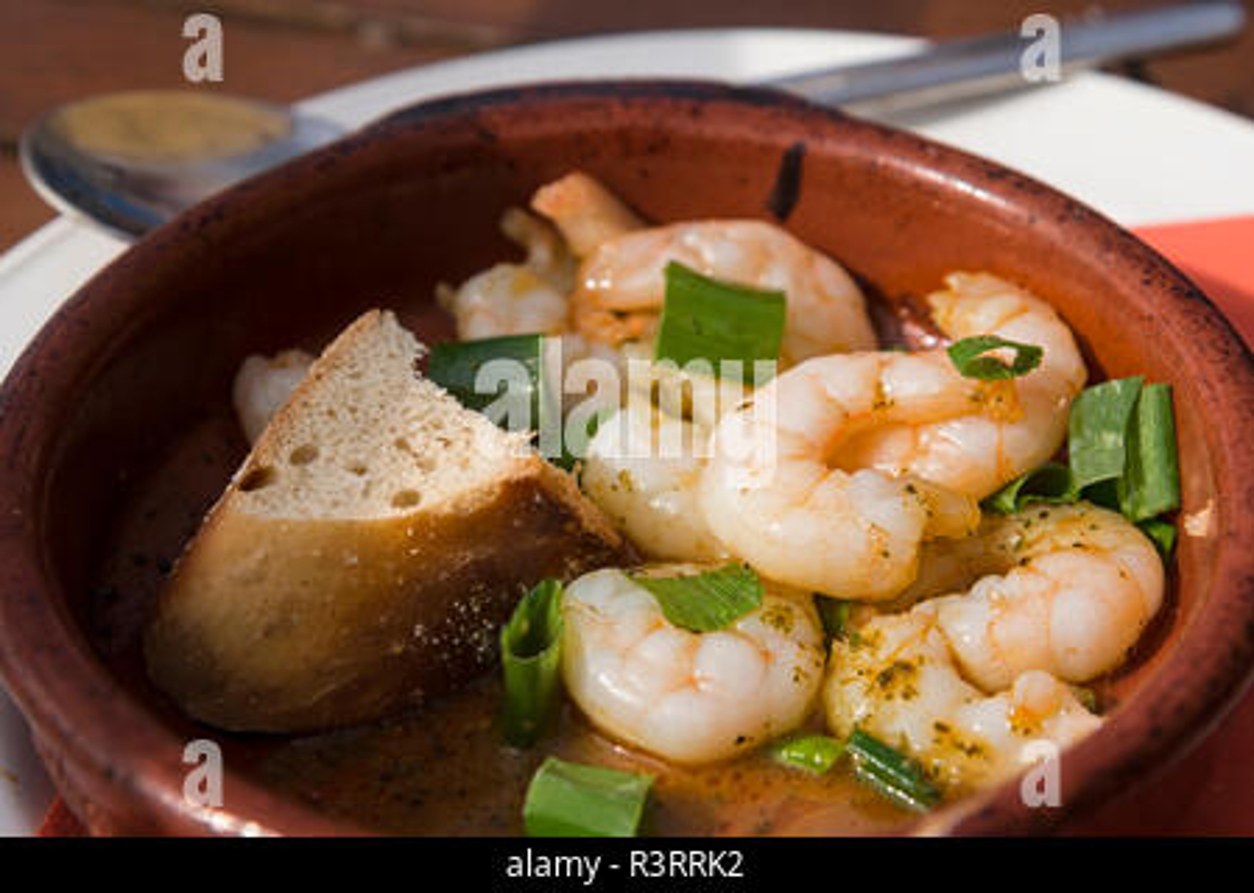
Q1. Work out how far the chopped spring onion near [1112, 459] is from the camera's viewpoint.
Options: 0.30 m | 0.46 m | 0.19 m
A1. 0.30 m

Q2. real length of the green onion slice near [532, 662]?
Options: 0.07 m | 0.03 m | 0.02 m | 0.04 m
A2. 0.02 m

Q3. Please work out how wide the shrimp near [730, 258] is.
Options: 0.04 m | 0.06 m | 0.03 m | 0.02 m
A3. 0.02 m

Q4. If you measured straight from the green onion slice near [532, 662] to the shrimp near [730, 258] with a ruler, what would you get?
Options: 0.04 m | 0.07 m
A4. 0.07 m

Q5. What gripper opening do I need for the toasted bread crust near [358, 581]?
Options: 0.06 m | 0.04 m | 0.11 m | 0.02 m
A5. 0.04 m

